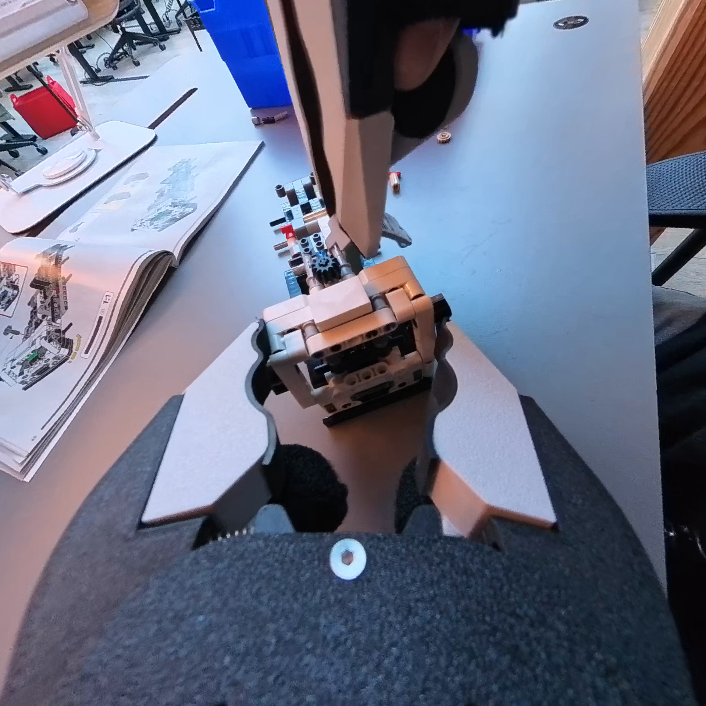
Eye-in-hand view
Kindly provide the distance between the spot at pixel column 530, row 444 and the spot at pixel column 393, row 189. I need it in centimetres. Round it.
25
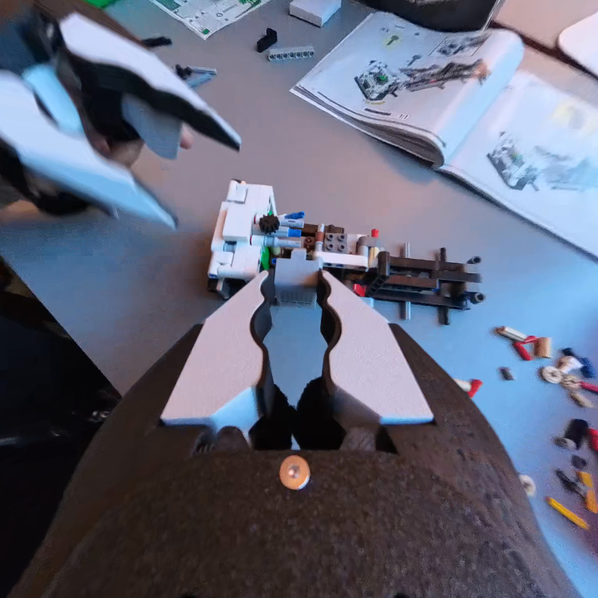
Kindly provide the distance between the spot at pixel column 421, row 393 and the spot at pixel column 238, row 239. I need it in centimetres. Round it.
13
